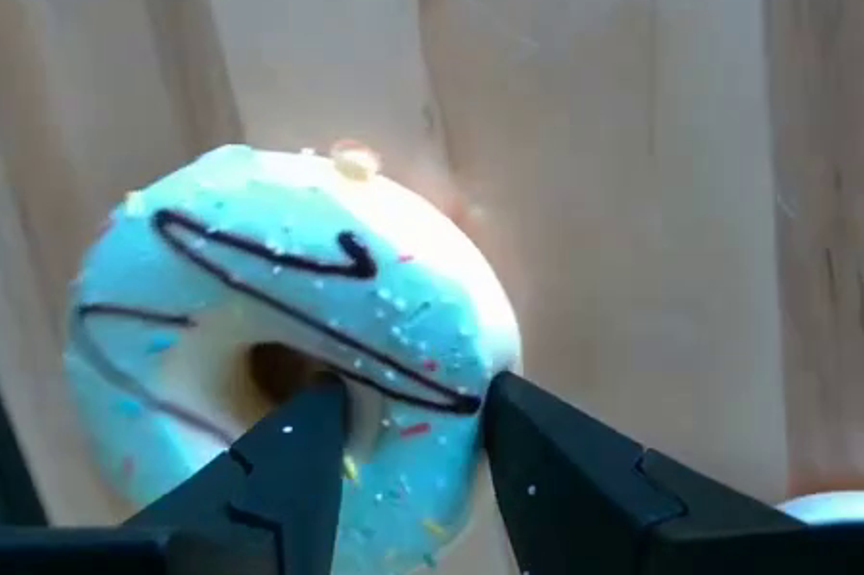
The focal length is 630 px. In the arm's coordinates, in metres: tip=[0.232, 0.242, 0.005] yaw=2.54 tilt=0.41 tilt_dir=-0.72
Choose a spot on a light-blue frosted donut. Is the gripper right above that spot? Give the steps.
Light-blue frosted donut: at (287, 356)
Where the gripper would land: (425, 396)
Error right in the image: about -0.023 m
Error up in the image: about 0.006 m
Image right, in the arm's axes = (cos(yaw), sin(yaw)) = (cos(2.54), sin(2.54)) = (-0.824, 0.566)
Image up, in the arm's axes = (-sin(yaw), cos(yaw)) = (-0.566, -0.824)
Move = error right * image right + error up * image up = -0.023 * (-0.824, 0.566) + 0.006 * (-0.566, -0.824) = (0.016, -0.018) m
Goal = tip + move = (0.232, 0.242) + (0.016, -0.018) = (0.248, 0.224) m
Length of the move = sqrt(0.016^2 + (-0.018)^2) = 0.024 m
Lined up (within 0.02 m)? 0.024 >= 0.02, so no
